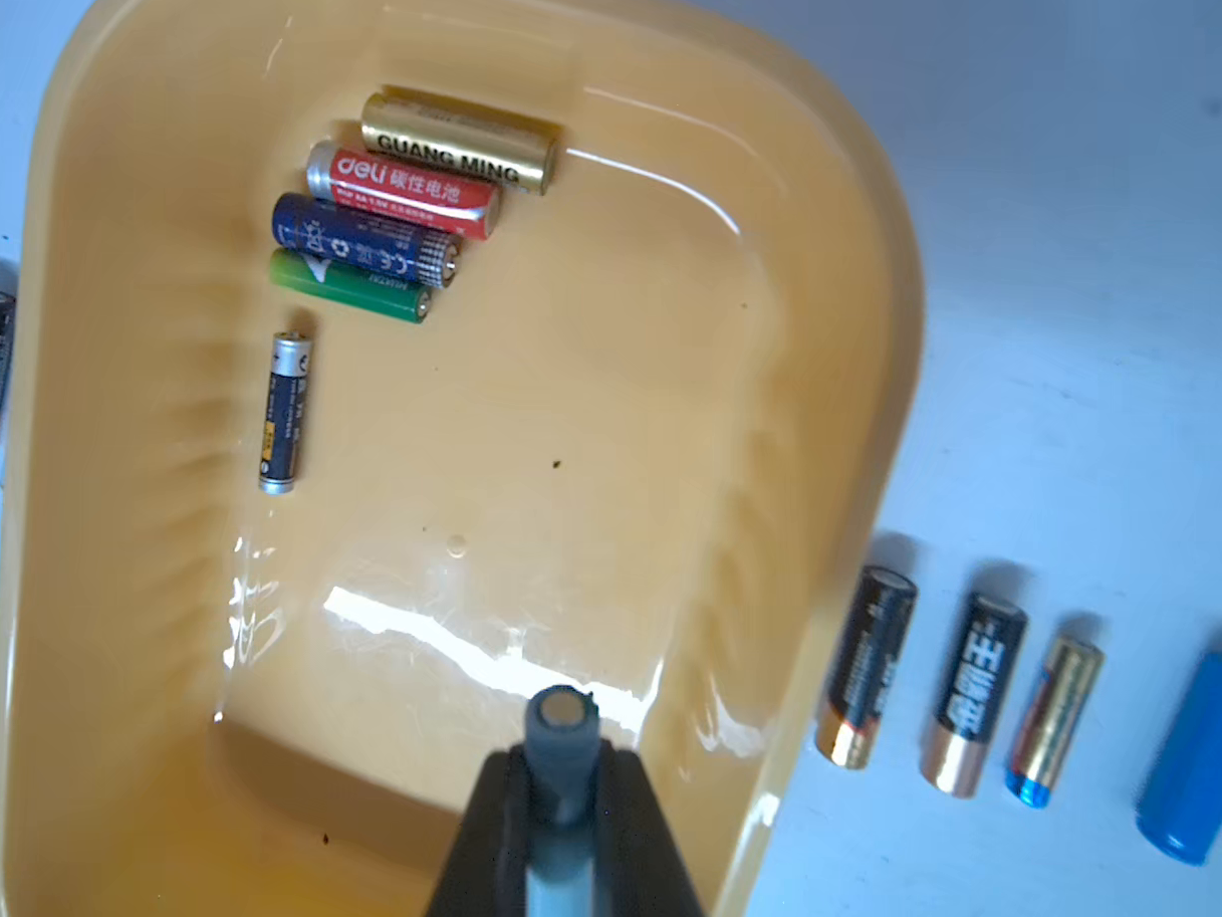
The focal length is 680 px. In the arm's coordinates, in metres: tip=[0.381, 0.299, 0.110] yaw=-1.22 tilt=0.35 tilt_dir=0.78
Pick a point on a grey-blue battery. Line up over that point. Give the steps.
Grey-blue battery: pixel (564, 719)
Going straight down, the gripper lands at: (552, 787)
Gap right in the picture ≈ 0.003 m
Gap up in the picture ≈ 0.013 m
Picture right, in the arm's axes = (cos(yaw), sin(yaw)) = (cos(-1.22), sin(-1.22)) = (0.344, -0.939)
Picture up, in the arm's axes = (-sin(yaw), cos(yaw)) = (0.939, 0.344)
Move = gap right · picture right + gap up · picture up = 0.003 · (0.344, -0.939) + 0.013 · (0.939, 0.344) = (0.013, 0.002) m
Goal = tip + move = (0.381, 0.299) + (0.013, 0.002) = (0.394, 0.301) m
Distance to move = √(0.013² + 0.002²) = 0.013 m
Lined up to begin with (within 0.02 m)? 0.013 < 0.02, so yes
